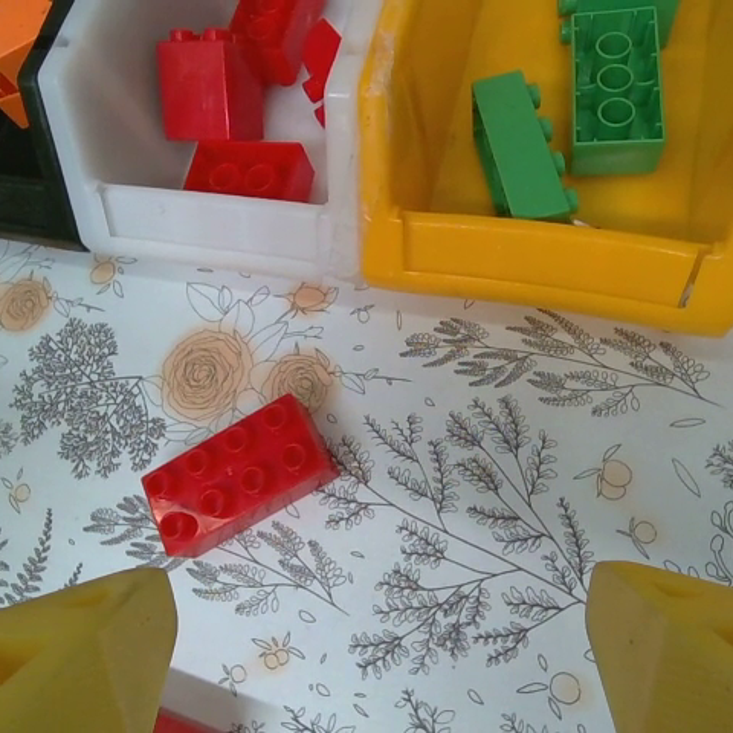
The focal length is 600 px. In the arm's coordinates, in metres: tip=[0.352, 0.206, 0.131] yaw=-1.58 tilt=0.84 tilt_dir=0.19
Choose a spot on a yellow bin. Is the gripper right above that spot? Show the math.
Yellow bin: at (666, 258)
Going straight down, the gripper lands at: (454, 598)
Error right in the picture ≈ 0.074 m
Error up in the picture ≈ 0.092 m
Picture right, in the arm's axes = (cos(yaw), sin(yaw)) = (cos(-1.58), sin(-1.58)) = (-0.009, -1.000)
Picture up, in the arm's axes = (-sin(yaw), cos(yaw)) = (1.000, -0.009)
Move = error right × picture right + error up × picture up = 0.074 × (-0.009, -1.000) + 0.092 × (1.000, -0.009) = (0.091, -0.075) m
Target = tip + move = (0.352, 0.206) + (0.091, -0.075) = (0.443, 0.131) m
Length of the move = √(0.091² + (-0.075)²) = 0.118 m
Lined up (within 0.02 m)? 0.118 ≥ 0.02, so no
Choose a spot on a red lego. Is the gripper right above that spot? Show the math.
Red lego: at (269, 458)
Going straight down, the gripper lands at: (454, 598)
Error right in the picture ≈ -0.058 m
Error up in the picture ≈ 0.046 m
Picture right, in the arm's axes = (cos(yaw), sin(yaw)) = (cos(-1.58), sin(-1.58)) = (-0.009, -1.000)
Picture up, in the arm's axes = (-sin(yaw), cos(yaw)) = (1.000, -0.009)
Move = error right × picture right + error up × picture up = -0.058 × (-0.009, -1.000) + 0.046 × (1.000, -0.009) = (0.047, 0.058) m
Target = tip + move = (0.352, 0.206) + (0.047, 0.058) = (0.399, 0.264) m
Length of the move = √(0.047² + 0.058²) = 0.075 m
Lined up (within 0.02 m)? 0.075 ≥ 0.02, so no
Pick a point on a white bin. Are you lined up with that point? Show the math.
White bin: at (122, 168)
Going straight down, the gripper lands at: (454, 598)
Error right in the picture ≈ -0.119 m
Error up in the picture ≈ 0.164 m
Picture right, in the arm's axes = (cos(yaw), sin(yaw)) = (cos(-1.58), sin(-1.58)) = (-0.009, -1.000)
Picture up, in the arm's axes = (-sin(yaw), cos(yaw)) = (1.000, -0.009)
Move = error right × picture right + error up × picture up = -0.119 × (-0.009, -1.000) + 0.164 × (1.000, -0.009) = (0.165, 0.118) m
Target = tip + move = (0.352, 0.206) + (0.165, 0.118) = (0.517, 0.324) m
Length of the move = √(0.165² + 0.118²) = 0.203 m
Lined up (within 0.02 m)? 0.203 ≥ 0.02, so no
